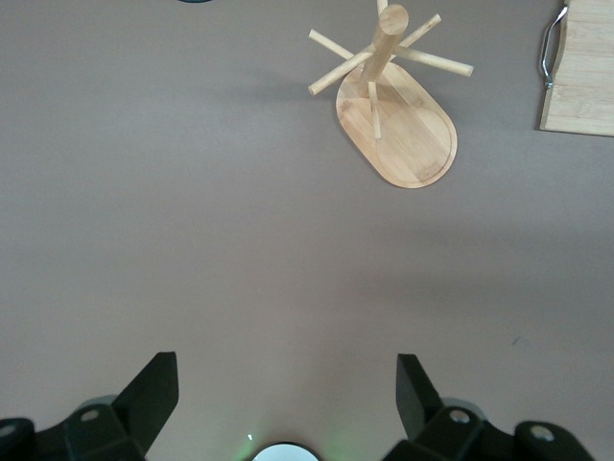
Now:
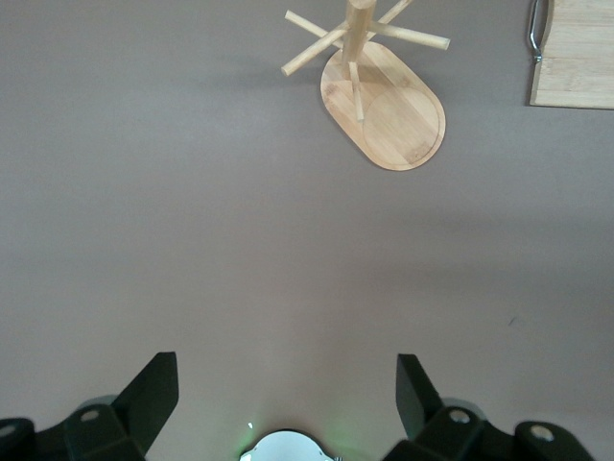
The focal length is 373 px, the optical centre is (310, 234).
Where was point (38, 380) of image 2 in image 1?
[37, 384]
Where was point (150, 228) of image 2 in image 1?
[159, 235]
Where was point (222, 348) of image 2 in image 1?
[225, 357]
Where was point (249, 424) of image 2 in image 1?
[249, 436]
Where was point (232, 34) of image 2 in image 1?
[251, 47]
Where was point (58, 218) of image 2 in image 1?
[67, 221]
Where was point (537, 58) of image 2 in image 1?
[548, 84]
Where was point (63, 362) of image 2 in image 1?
[64, 366]
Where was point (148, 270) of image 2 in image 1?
[155, 277]
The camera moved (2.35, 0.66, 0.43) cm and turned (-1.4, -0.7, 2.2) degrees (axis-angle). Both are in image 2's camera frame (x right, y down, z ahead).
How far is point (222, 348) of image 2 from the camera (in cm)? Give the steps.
Match in image 1: (225, 357)
Lens distortion: small
Without the rotation = (225, 357) rotated by (1.4, 0.7, -2.2) degrees = (235, 350)
Parallax in x = 235 - 222 = 13 px
Pixels from centre = 235 - 310 = -75 px
Depth = (focal length · move right - pixels from centre · move ahead) / parallax = (373 · 2.35 - (-75) · 0.43) / 13 = (876.55 - (-32.25)) / 13 = 908.8 / 13 = 69.9 cm
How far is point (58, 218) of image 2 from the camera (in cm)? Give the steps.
Match in image 1: (67, 221)
Lens distortion: small
Without the rotation = (67, 221) rotated by (1.4, 0.7, -2.2) degrees = (73, 221)
Parallax in x = 73 - 58 = 15 px
Pixels from centre = 73 - 310 = -237 px
Depth = (focal length · move right - pixels from centre · move ahead) / parallax = (373 · 2.35 - (-237) · 0.43) / 15 = (876.55 - (-101.91)) / 15 = 978.46 / 15 = 65.2 cm
